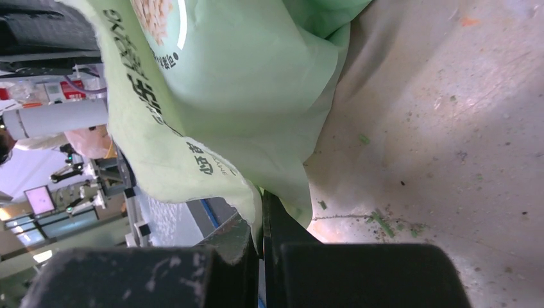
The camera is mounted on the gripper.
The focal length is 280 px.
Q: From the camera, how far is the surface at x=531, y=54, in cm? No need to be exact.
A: ~7 cm.
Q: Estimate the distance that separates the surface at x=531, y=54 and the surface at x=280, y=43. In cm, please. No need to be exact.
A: ~7 cm.
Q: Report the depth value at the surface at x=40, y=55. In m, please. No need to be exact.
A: ~0.17 m.
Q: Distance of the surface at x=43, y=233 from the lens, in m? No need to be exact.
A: ~4.28 m.
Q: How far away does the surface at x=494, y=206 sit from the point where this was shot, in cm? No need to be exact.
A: ~9 cm.
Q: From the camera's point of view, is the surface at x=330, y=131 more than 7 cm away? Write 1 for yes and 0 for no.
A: 1
